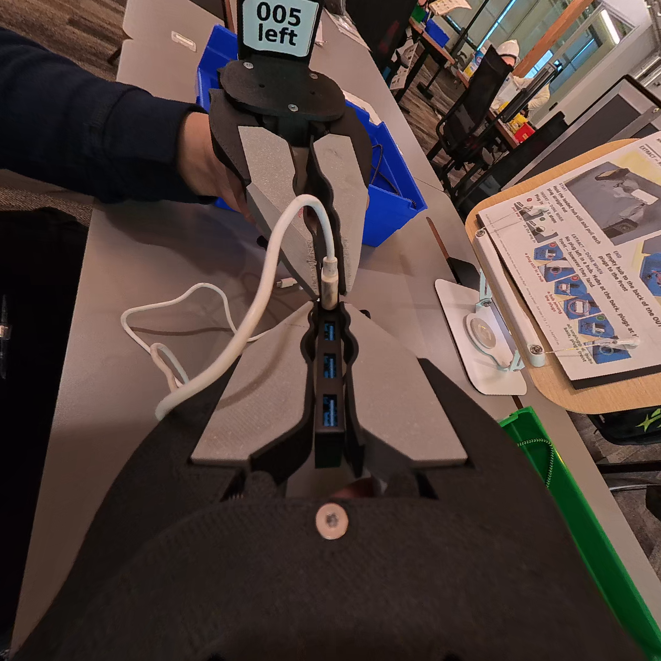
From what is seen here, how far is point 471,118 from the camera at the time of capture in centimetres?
240.8

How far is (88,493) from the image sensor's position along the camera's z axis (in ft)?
0.574

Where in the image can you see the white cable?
(257, 304)

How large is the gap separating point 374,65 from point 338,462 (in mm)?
1456

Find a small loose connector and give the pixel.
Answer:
[286, 283]

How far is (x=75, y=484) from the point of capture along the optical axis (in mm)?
174

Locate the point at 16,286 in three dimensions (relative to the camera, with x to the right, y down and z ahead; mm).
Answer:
(-367, -52, 324)

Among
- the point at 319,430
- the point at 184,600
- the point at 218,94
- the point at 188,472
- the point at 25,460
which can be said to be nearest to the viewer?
the point at 184,600

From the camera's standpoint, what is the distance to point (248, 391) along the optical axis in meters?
0.082

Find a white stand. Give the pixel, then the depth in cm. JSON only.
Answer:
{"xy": [479, 332], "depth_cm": 50.3}

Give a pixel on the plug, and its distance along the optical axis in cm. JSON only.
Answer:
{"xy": [329, 282], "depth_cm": 12.3}

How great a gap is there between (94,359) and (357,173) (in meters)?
0.228

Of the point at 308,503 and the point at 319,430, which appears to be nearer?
the point at 308,503

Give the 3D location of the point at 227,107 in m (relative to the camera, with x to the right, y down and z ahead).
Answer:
(-0.056, -0.121, 0.151)

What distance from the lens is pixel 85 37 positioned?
1.446 metres

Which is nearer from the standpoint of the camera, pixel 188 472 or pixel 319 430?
pixel 188 472

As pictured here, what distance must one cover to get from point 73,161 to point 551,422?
0.749 m

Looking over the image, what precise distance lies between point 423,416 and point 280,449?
0.038 metres

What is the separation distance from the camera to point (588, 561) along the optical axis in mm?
262

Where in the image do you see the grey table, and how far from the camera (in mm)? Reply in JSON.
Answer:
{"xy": [118, 250], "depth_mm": 255}

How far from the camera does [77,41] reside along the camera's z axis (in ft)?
4.597

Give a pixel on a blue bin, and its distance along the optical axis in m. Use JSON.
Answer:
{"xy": [389, 203], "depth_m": 0.380}

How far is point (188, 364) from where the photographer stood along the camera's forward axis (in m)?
0.239
